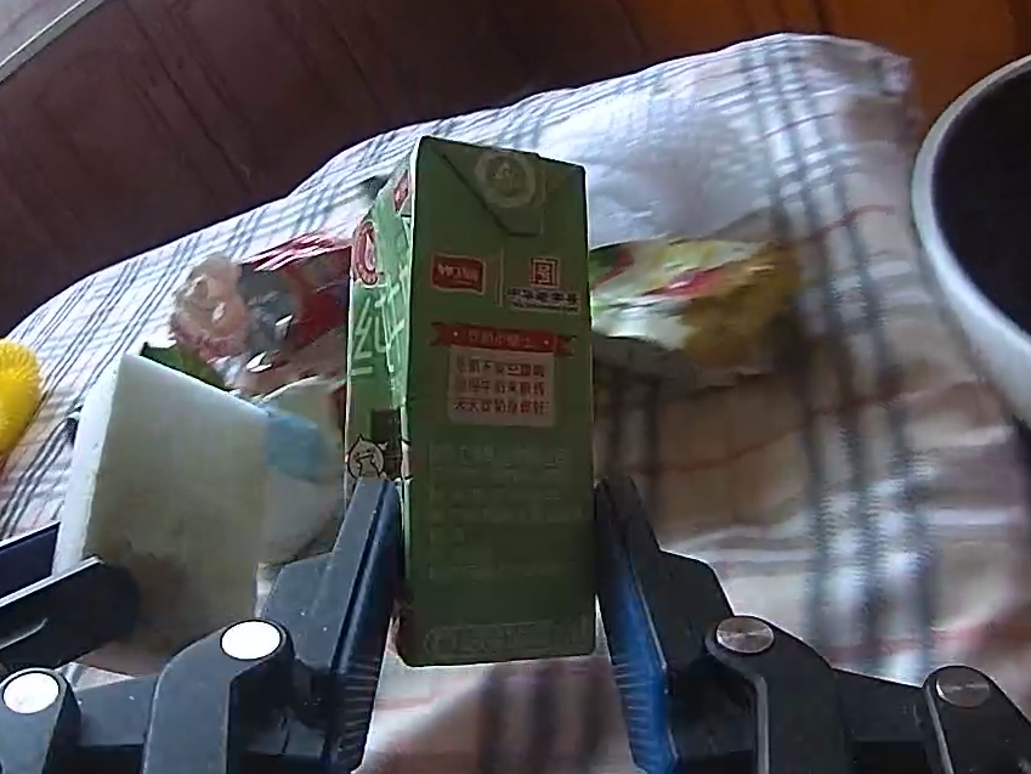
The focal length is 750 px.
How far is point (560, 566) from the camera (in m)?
0.109
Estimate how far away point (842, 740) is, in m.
0.062
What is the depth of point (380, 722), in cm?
18.5
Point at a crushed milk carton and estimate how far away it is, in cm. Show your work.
Position in the image: (469, 405)
Edge pixels: (465, 144), (471, 661)
Size in pixels = sqrt((471 - 465)^2 + (661 - 144)^2) = 517 px
Physical size ≈ 8.1 cm
Distance = focal length * physical size / size in pixels = 750 * 8.1 / 517 = 11.8 cm
